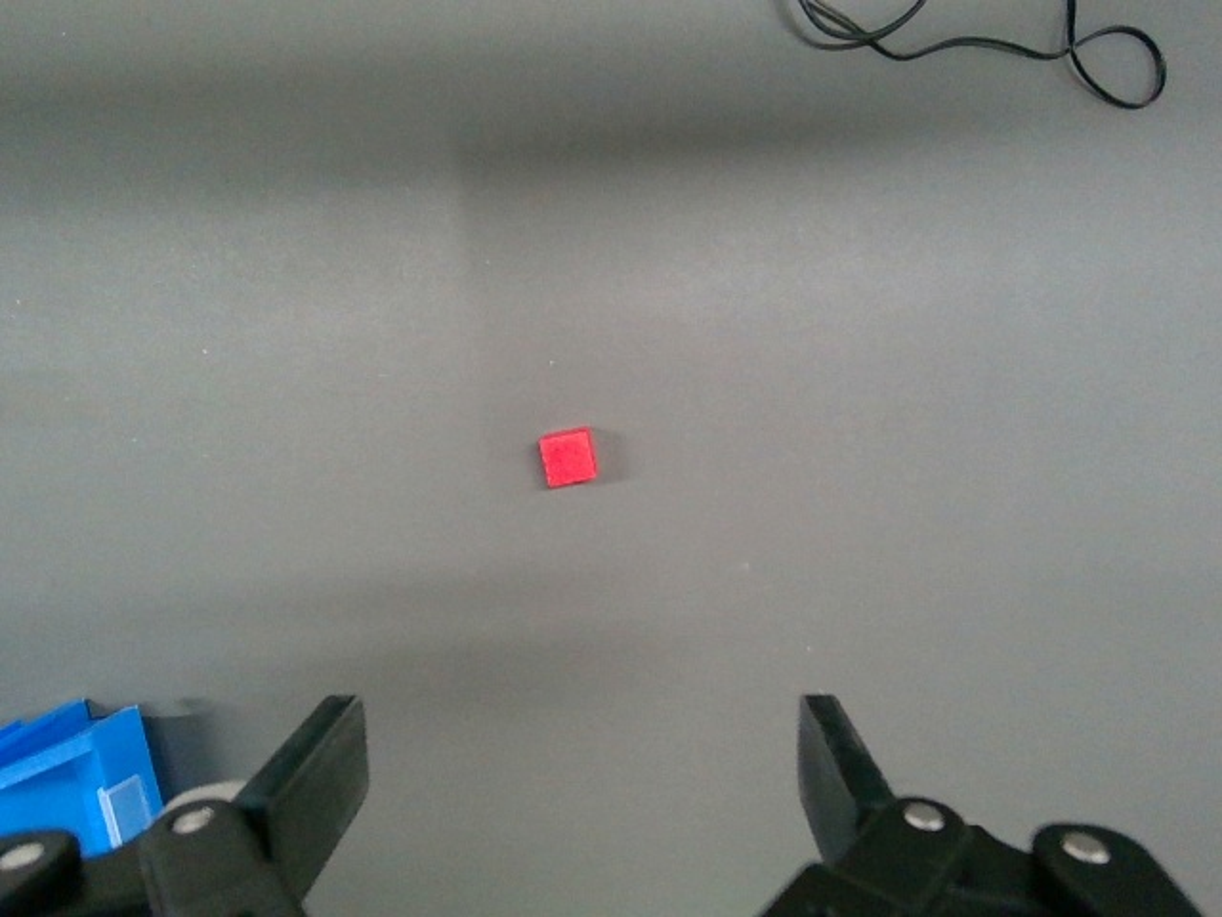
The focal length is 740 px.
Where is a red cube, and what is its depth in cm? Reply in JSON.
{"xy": [569, 463], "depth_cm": 56.0}
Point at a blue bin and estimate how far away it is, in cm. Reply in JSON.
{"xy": [79, 774], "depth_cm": 55.4}
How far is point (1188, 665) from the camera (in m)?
0.599
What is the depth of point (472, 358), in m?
0.570
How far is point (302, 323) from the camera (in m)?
0.568
